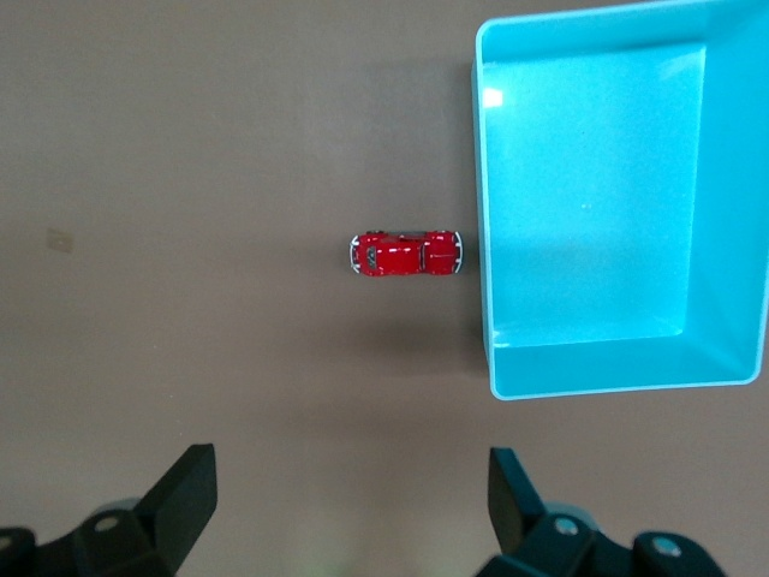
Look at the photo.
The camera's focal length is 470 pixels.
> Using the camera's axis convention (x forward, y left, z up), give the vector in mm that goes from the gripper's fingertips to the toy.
(295, -31, 96)
